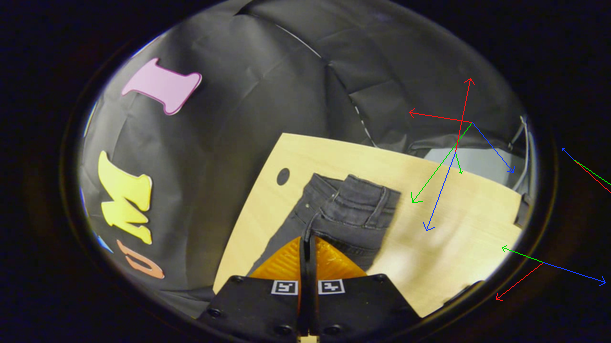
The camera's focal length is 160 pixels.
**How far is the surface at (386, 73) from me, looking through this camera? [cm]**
48.5 centimeters

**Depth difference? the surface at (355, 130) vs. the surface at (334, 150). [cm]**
47.1 centimeters

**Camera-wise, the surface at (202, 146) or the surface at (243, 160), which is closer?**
The surface at (202, 146)

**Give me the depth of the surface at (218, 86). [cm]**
36.2 centimeters

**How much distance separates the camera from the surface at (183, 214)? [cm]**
38.2 centimeters

